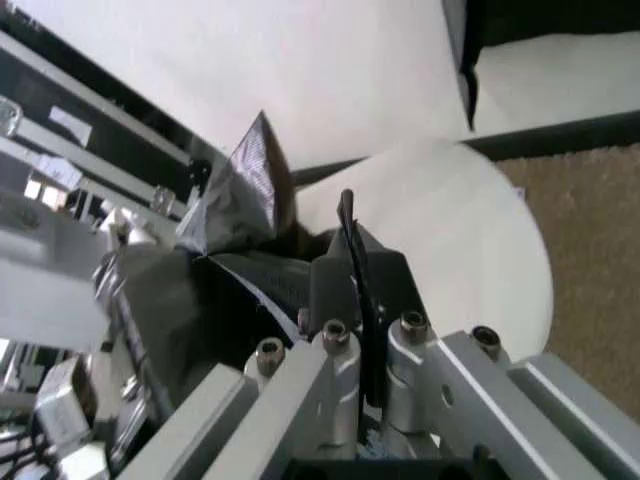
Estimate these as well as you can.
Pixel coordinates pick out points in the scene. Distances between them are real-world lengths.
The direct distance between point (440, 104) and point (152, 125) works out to 106.3cm.
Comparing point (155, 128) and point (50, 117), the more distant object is point (155, 128).
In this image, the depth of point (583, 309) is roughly 44.0cm.
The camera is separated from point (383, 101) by 53.1cm.
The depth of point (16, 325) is 135.6cm.
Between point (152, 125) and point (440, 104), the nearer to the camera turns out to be point (440, 104).
